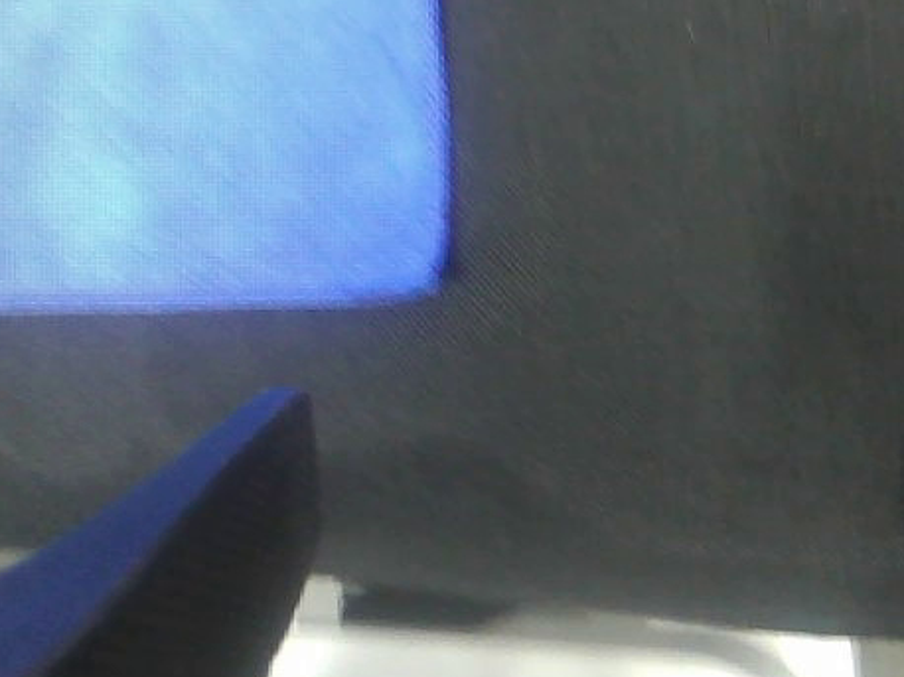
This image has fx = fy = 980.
Aiming the tool tip at the pale strip at column 563, row 670 without moving forward requires 8mm to the left and 155mm down.
Counting only the direction the gripper points, the pale strip at column 563, row 670 is ahead of the jaw tips by 117mm.
